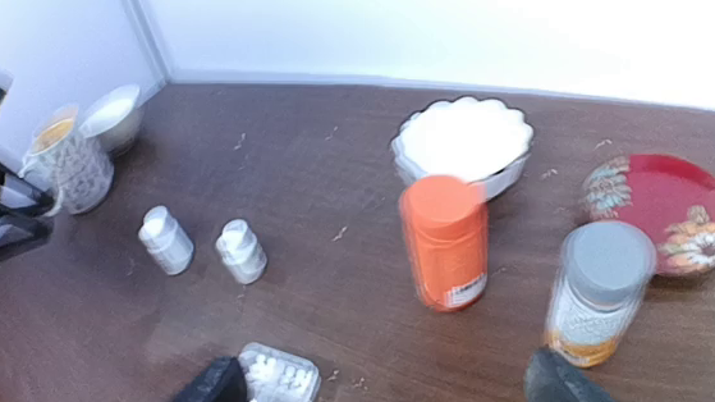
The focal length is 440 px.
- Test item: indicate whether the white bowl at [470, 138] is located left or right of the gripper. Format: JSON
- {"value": "right"}
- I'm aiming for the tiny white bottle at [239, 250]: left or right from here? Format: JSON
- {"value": "left"}
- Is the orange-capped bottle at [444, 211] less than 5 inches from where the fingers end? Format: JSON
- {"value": false}
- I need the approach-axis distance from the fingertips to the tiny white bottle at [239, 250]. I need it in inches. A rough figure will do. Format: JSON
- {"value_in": 9}
